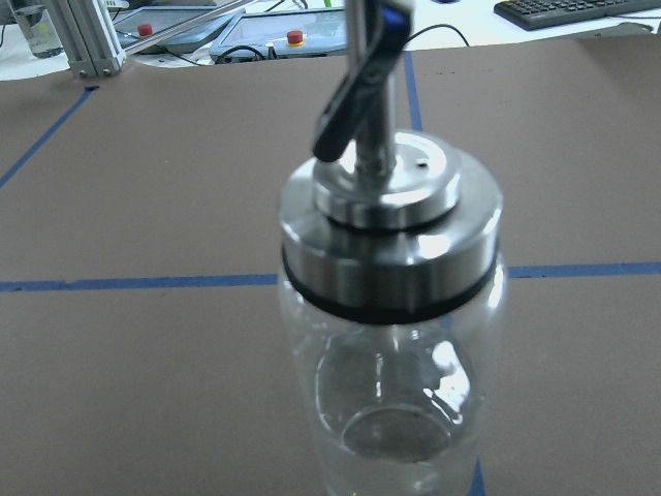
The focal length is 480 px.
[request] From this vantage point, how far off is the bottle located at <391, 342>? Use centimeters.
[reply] 11.6 cm
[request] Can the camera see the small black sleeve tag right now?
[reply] no
